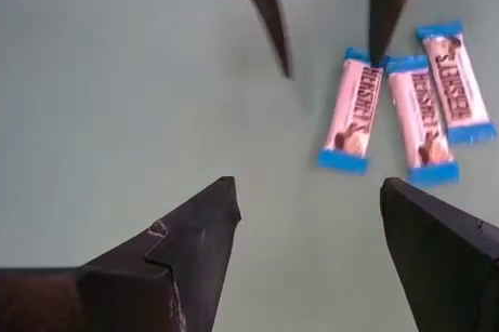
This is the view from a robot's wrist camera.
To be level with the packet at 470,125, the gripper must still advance 6 in.
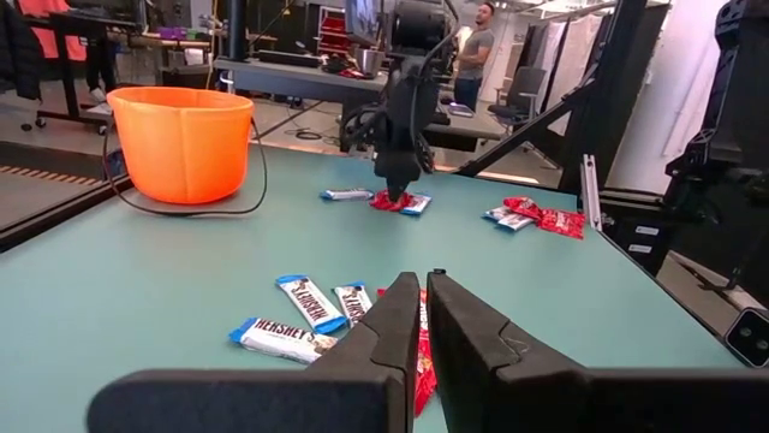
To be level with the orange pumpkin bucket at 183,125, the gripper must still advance 14 in.
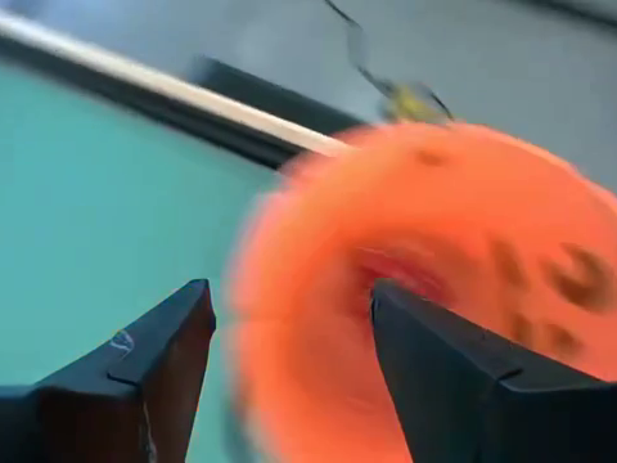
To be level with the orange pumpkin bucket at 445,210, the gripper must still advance 6 in.
